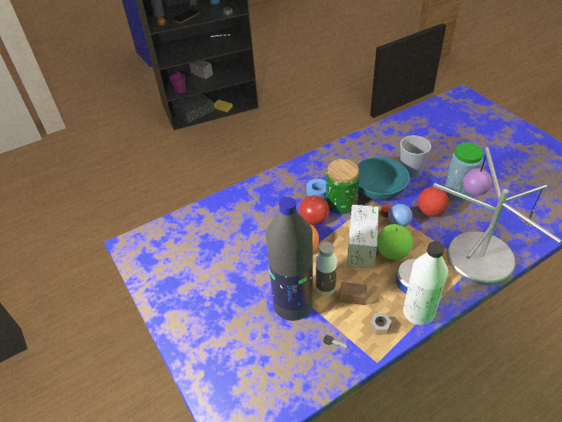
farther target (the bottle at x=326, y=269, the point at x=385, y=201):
The point at x=385, y=201
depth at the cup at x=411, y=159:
1.3 m
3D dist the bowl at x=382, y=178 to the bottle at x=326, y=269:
0.4 m
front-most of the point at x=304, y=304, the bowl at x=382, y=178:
The point at x=304, y=304
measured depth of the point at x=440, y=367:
1.8 m
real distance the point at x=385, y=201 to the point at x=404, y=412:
0.9 m
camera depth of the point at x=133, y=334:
2.0 m
